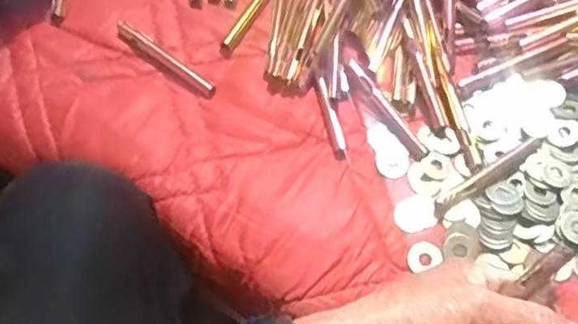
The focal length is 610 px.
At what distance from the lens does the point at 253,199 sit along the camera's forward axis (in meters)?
0.401

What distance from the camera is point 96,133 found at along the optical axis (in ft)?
1.386

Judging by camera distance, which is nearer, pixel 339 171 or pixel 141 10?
pixel 339 171

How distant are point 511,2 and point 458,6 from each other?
39mm

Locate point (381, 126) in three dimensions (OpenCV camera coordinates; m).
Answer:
(0.065, -0.025, 0.427)

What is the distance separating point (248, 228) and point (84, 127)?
0.135 metres

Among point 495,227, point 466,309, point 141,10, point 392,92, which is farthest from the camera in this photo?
point 141,10

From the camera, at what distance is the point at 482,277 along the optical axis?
312mm

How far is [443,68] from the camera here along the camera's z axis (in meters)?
0.434

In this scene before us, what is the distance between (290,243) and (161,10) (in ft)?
0.721

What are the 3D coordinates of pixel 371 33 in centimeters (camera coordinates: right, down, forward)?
(6.1, -9.5, 45.1)

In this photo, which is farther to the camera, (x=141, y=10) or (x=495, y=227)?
(x=141, y=10)

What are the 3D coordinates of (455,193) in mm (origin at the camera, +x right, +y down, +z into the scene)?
(108, 21, 392)

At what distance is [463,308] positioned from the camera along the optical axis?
279 mm

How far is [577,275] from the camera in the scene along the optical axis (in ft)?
1.246

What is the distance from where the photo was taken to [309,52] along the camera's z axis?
17.53 inches

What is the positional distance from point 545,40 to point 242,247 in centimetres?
26.7

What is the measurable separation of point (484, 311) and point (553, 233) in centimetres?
13.7

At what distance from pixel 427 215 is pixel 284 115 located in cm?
12.1

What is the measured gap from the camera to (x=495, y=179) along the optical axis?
0.402 meters

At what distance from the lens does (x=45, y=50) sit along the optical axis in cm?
45.5

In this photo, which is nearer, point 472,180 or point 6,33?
point 472,180

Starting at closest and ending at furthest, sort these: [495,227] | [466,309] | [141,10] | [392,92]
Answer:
[466,309] < [495,227] < [392,92] < [141,10]
